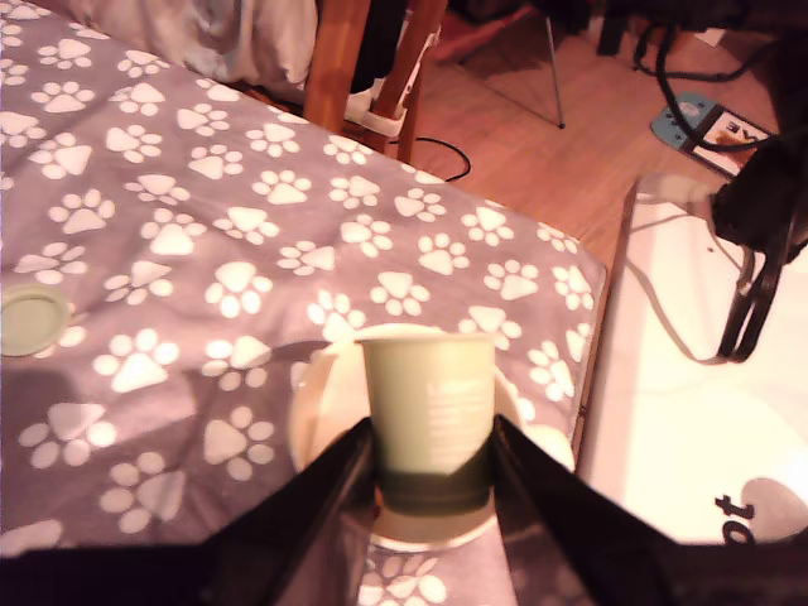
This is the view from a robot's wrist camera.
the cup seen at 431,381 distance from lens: 109 mm
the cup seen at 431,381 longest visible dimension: 36 mm
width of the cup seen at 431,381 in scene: 24 mm
